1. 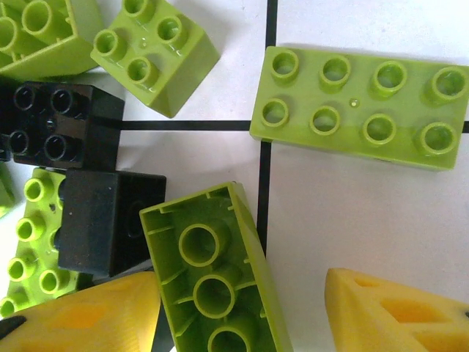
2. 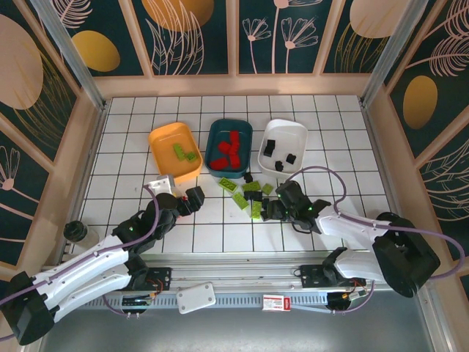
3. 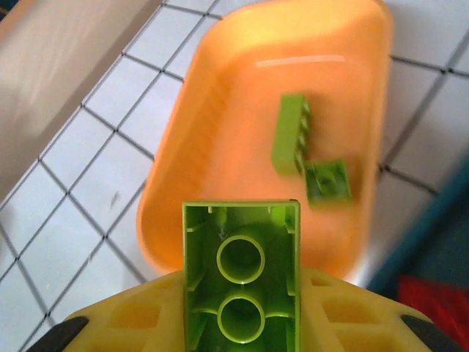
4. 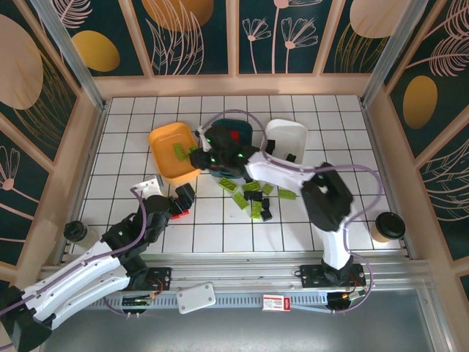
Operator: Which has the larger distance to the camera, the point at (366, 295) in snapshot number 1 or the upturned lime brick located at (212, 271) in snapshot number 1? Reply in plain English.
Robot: The upturned lime brick located at (212, 271) in snapshot number 1 is further away.
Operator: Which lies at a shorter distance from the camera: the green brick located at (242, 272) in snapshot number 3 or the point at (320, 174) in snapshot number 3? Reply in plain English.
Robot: The green brick located at (242, 272) in snapshot number 3 is closest.
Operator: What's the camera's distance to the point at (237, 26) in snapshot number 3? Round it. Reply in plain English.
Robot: Close to 0.27 m.
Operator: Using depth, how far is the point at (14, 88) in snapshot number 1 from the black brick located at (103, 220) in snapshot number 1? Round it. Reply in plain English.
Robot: Estimated: 0.07 m.
